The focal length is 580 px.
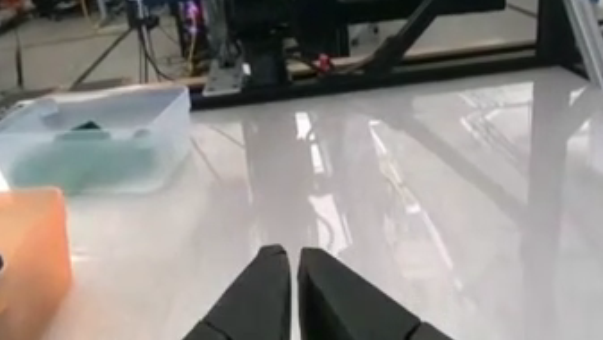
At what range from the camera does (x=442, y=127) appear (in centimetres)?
49.5

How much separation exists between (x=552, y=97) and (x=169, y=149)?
337 mm

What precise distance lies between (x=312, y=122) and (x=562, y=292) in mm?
275

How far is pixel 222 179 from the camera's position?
0.456m

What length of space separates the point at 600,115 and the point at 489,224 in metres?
0.187

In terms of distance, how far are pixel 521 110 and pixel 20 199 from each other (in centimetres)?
40.7

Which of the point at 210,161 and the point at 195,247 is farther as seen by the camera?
the point at 210,161

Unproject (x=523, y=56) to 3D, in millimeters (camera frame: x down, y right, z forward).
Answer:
(-119, 229, 629)

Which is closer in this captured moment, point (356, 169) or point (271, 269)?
point (271, 269)

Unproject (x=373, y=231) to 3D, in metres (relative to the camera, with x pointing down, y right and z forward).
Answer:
(0.039, 0.044, 0.374)

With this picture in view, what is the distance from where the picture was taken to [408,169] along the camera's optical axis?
43.8 cm

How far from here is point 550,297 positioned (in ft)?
1.016

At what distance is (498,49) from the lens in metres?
0.648

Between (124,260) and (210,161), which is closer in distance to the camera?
(124,260)

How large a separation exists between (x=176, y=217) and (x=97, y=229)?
6.1 centimetres

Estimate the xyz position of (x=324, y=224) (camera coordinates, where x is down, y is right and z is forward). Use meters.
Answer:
(0.036, 0.014, 0.386)

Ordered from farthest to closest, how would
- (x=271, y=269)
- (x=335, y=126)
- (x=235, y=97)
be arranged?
(x=235, y=97), (x=335, y=126), (x=271, y=269)

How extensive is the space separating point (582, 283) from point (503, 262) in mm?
39

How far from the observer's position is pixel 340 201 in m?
0.410

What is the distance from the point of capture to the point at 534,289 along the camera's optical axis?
12.43 inches

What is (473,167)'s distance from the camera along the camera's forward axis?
0.431 metres

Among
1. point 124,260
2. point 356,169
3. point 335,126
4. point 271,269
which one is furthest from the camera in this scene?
point 335,126

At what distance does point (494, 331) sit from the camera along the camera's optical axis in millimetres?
292
